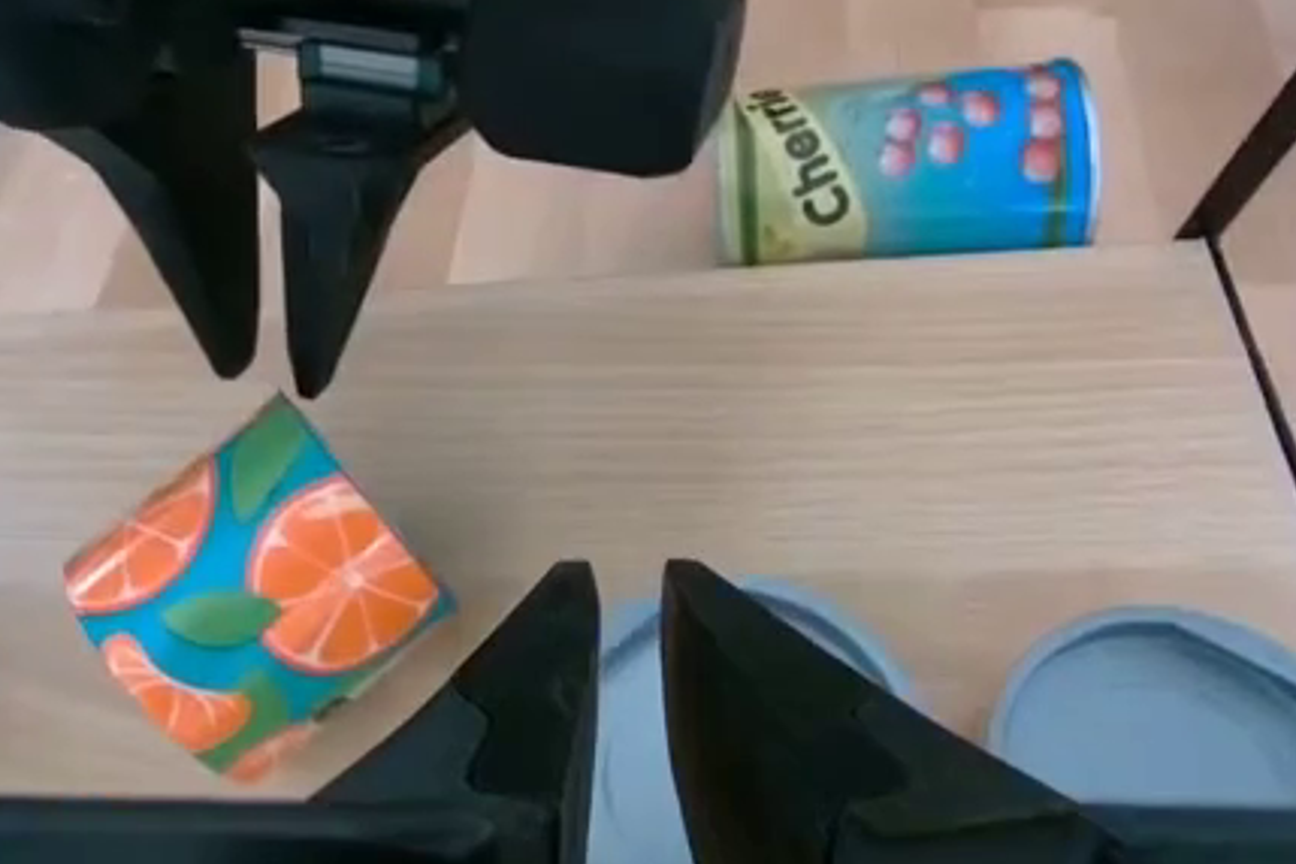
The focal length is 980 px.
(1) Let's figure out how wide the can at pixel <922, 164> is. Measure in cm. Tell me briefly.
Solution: The real width of the can at pixel <922, 164> is roughly 5 cm.
